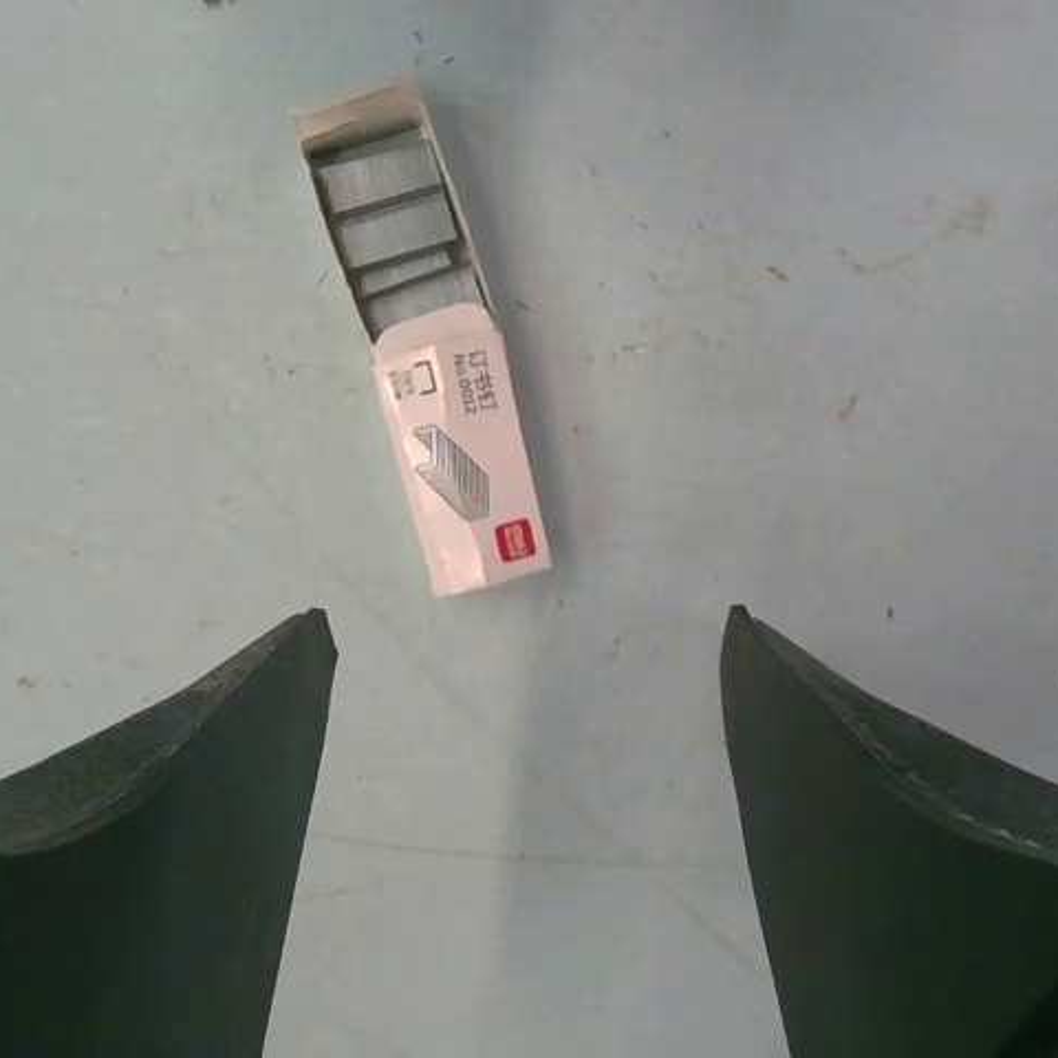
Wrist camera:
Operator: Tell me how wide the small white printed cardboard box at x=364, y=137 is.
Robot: 2.7 centimetres wide.
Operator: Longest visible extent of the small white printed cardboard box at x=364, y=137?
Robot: Roughly 10.9 centimetres at its longest.
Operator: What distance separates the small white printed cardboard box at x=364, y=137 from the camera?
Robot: It's about 21.4 centimetres away.
